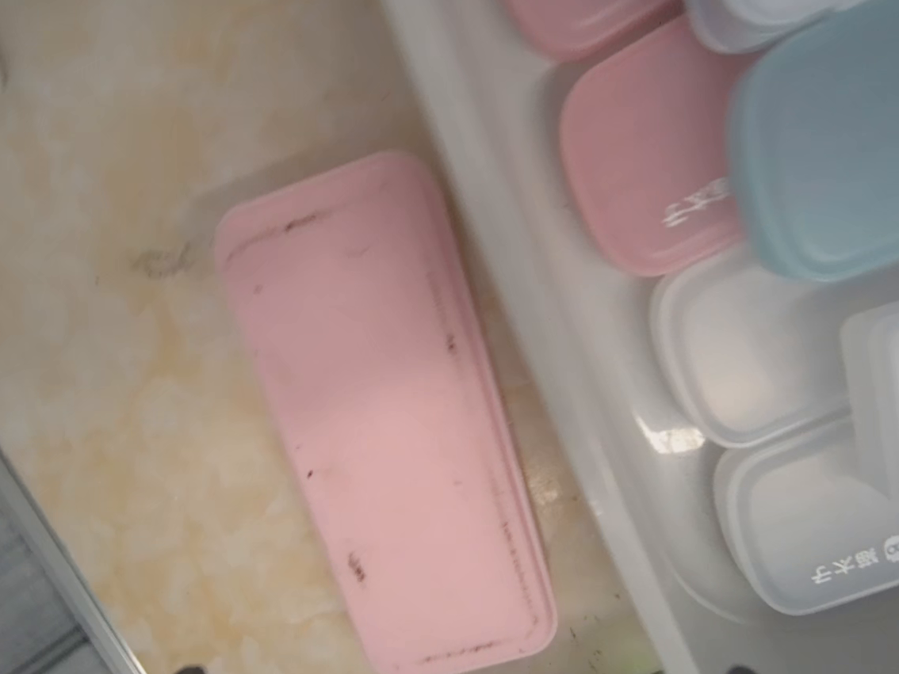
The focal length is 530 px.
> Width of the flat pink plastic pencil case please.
About 8.9 cm.
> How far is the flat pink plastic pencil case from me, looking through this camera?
About 21.1 cm.
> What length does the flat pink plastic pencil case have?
About 20.0 cm.
